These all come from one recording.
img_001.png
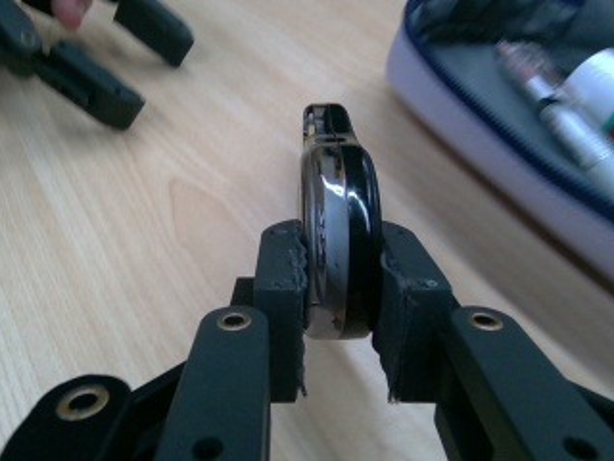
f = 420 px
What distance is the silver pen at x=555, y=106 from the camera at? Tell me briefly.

Maybe 17.7 cm.

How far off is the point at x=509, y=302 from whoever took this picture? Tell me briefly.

14.2 cm from the camera.

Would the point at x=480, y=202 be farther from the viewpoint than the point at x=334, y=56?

No

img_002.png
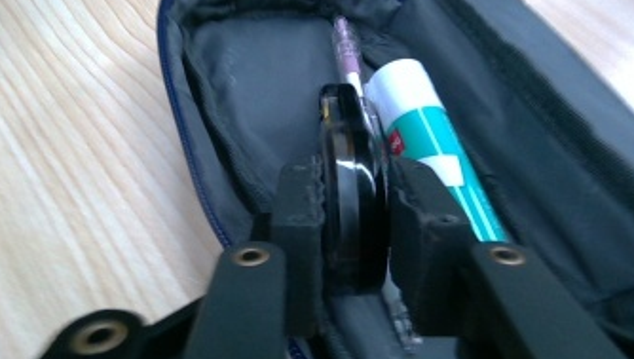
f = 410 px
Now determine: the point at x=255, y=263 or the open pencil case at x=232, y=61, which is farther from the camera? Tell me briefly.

It would be the open pencil case at x=232, y=61.

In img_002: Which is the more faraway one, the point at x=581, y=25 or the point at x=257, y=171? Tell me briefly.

The point at x=581, y=25 sits farther back.

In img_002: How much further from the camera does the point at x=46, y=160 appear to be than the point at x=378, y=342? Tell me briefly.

Around 3.0 cm, I think.

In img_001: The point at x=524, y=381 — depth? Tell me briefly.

Maybe 5.6 cm.

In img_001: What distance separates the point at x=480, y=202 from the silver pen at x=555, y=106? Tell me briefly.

Approximately 5.5 cm.

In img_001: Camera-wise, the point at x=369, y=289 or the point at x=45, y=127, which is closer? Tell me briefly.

The point at x=369, y=289, by the look of it.

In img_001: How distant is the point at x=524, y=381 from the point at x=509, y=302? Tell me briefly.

Just about 9.5 cm.

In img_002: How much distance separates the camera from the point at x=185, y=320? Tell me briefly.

It's 6.6 cm away.

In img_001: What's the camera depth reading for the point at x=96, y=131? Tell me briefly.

Roughly 19.9 cm.

